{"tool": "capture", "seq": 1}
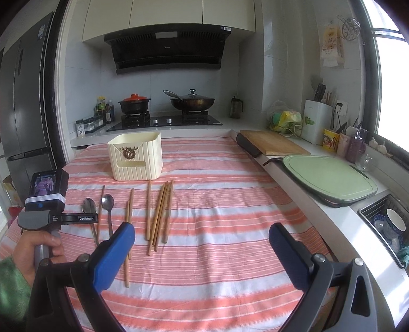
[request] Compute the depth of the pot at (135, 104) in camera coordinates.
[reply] The pot at (135, 104) lies at roughly 1003 millimeters from the camera.
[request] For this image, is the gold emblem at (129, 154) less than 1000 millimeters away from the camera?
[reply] Yes
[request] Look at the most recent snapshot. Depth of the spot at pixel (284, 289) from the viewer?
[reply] The spot at pixel (284, 289) appears at a camera distance of 183 millimeters.
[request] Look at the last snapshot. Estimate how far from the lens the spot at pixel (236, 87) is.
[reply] The camera is separated from the spot at pixel (236, 87) by 1359 millimeters.
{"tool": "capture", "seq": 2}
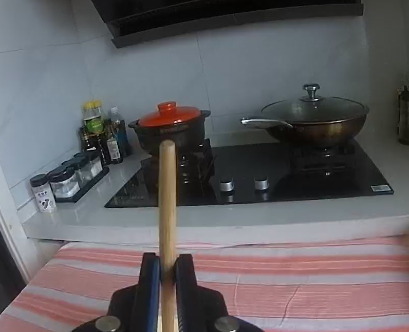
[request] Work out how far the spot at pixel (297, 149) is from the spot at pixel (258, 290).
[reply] Going straight from the spot at pixel (297, 149) to the spot at pixel (258, 290) covers 438 millimeters.
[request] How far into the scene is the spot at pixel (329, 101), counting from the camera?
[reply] The photo places the spot at pixel (329, 101) at a depth of 818 millimeters.
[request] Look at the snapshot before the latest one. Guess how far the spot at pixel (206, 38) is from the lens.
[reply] Looking through the camera, the spot at pixel (206, 38) is about 965 millimeters away.
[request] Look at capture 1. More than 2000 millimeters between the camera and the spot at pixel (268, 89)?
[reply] No
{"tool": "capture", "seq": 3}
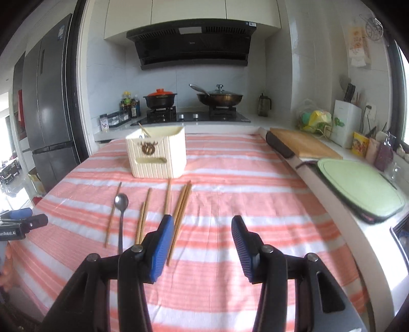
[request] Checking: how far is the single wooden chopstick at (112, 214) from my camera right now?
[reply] The single wooden chopstick at (112, 214) has a depth from the camera of 314 millimeters.
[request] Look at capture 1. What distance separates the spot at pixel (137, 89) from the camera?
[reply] In camera coordinates, the spot at pixel (137, 89) has a depth of 1245 millimeters.
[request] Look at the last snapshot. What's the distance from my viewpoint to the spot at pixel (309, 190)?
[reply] The camera is separated from the spot at pixel (309, 190) by 368 millimeters.
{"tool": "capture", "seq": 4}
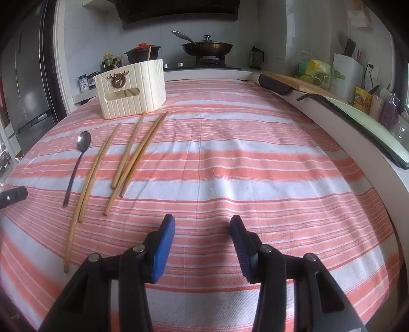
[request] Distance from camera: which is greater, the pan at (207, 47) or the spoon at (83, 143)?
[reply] Of the pan at (207, 47) and the spoon at (83, 143), the one sitting further away is the pan.
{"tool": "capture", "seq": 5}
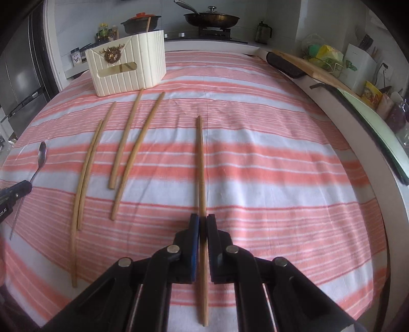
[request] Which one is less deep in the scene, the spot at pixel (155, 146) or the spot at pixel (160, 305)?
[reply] Looking at the spot at pixel (155, 146) and the spot at pixel (160, 305), what sits nearer the lens is the spot at pixel (160, 305).
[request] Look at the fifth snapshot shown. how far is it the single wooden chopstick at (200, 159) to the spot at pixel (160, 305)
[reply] The distance separating the single wooden chopstick at (200, 159) and the spot at pixel (160, 305) is roughly 143 millimeters.
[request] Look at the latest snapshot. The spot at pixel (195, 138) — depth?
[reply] From the lens, the spot at pixel (195, 138) is about 187 millimeters away.
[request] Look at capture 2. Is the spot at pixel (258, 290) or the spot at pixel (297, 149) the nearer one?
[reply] Looking at the spot at pixel (258, 290) and the spot at pixel (297, 149), the camera sits closer to the spot at pixel (258, 290).
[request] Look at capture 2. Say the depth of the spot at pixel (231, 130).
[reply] The z-distance from the camera to the spot at pixel (231, 130) is 1201 millimeters.
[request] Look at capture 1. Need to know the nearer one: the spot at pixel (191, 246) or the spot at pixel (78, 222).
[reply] Of the spot at pixel (78, 222) and the spot at pixel (191, 246), the one nearer the lens is the spot at pixel (78, 222).
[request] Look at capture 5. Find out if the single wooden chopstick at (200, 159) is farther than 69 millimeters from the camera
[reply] Yes
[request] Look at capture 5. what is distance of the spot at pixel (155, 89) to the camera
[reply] The depth of the spot at pixel (155, 89) is 271 millimeters.
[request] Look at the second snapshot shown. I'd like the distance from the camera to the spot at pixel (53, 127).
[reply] Along the camera's viewing axis, the spot at pixel (53, 127) is 997 millimeters out.
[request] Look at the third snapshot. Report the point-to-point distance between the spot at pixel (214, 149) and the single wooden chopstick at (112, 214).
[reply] As the crow flies, the spot at pixel (214, 149) to the single wooden chopstick at (112, 214) is 452 millimeters.
